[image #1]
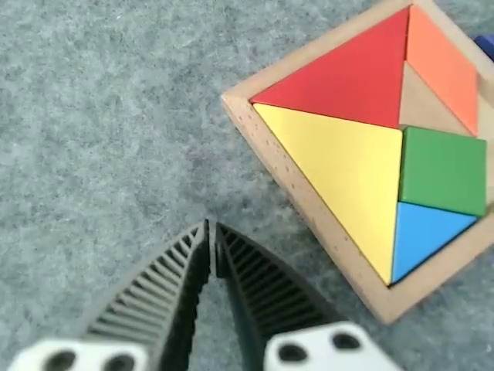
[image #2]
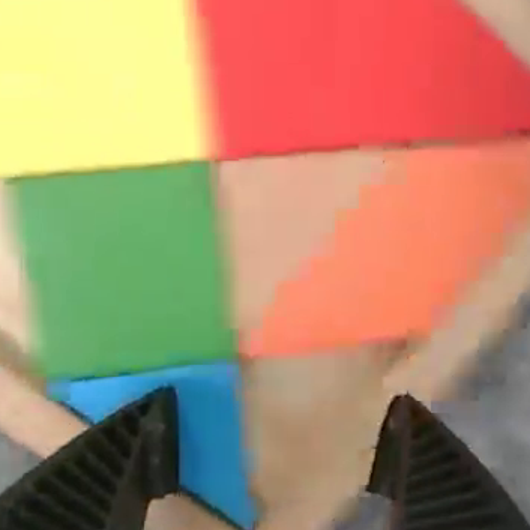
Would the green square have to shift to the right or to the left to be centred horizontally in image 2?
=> right
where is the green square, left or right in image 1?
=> right
